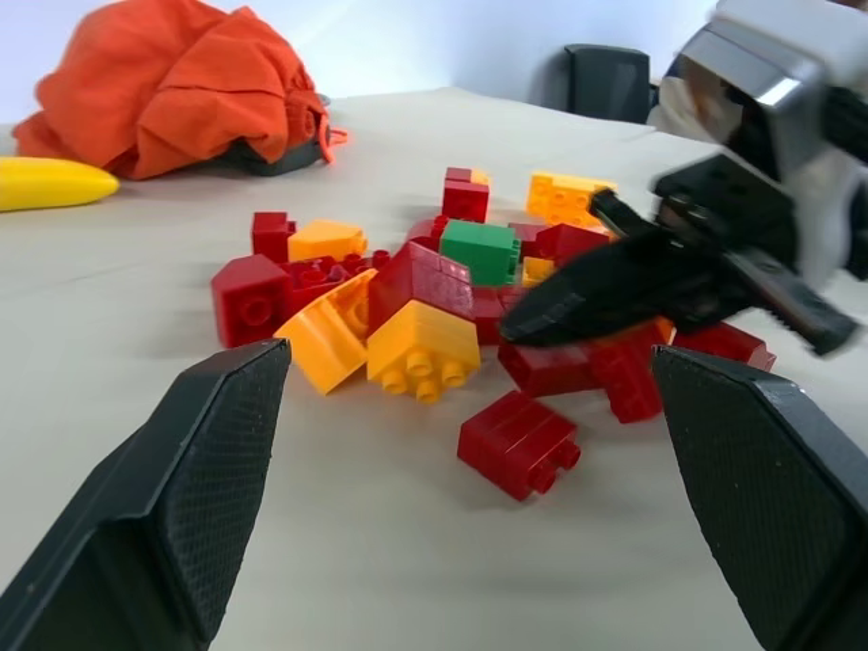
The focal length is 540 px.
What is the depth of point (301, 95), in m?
0.45
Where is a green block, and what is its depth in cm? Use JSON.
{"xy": [486, 250], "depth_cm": 29.7}
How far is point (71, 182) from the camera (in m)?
0.38
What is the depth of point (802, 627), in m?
0.06
